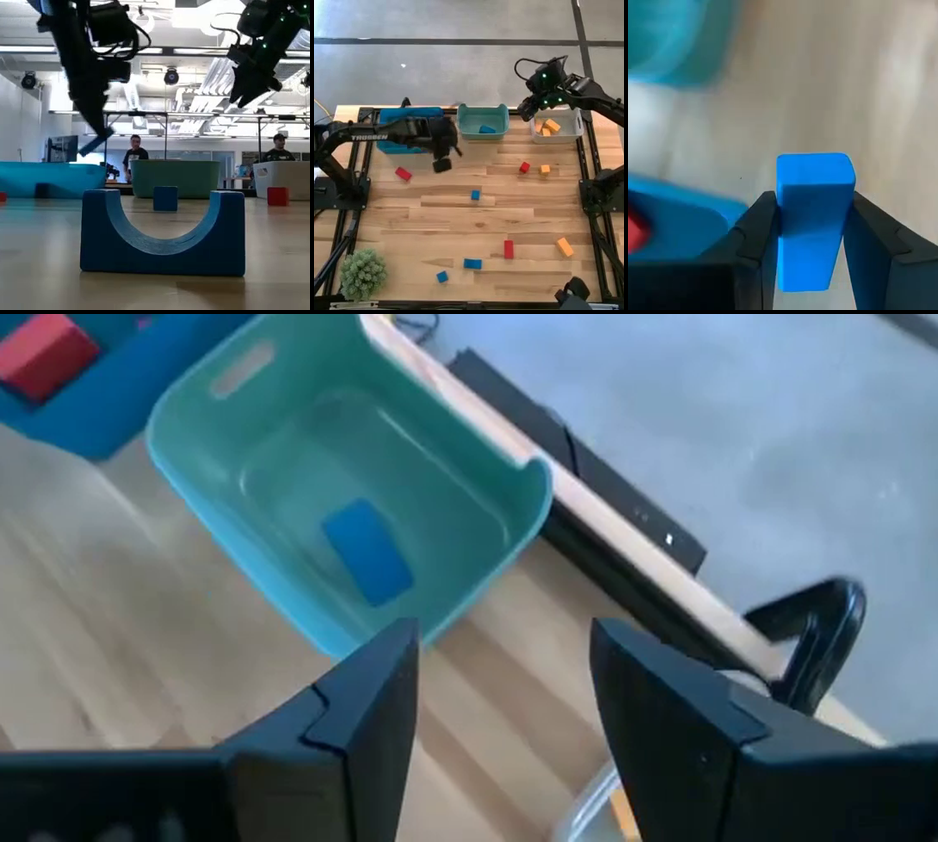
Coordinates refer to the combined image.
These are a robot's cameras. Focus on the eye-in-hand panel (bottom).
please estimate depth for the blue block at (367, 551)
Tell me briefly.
0.339 m or so.
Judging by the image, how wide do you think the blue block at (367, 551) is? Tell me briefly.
Maybe 0.035 m.
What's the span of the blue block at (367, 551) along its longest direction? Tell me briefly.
It measures roughly 0.068 m.
